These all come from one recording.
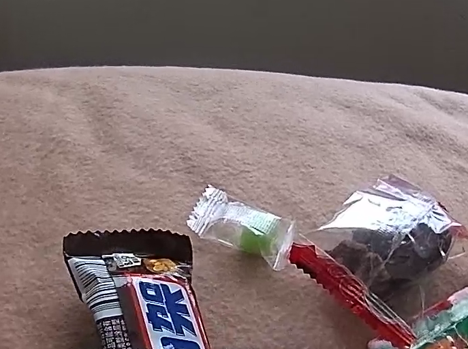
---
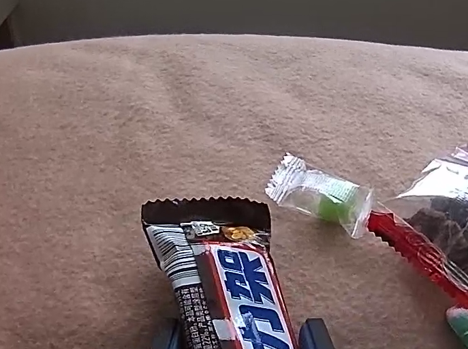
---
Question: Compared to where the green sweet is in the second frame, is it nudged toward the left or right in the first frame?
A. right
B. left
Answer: B.

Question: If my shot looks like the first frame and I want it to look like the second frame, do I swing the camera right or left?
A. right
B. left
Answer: B.

